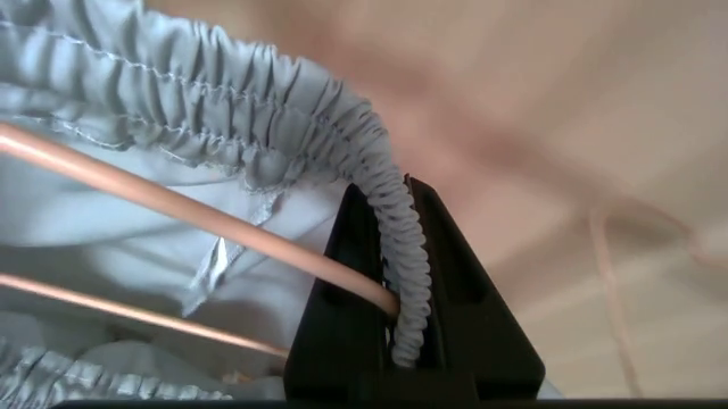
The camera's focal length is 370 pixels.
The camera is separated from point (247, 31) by 368mm.
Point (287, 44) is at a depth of 372mm.
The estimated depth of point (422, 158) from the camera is 492mm.
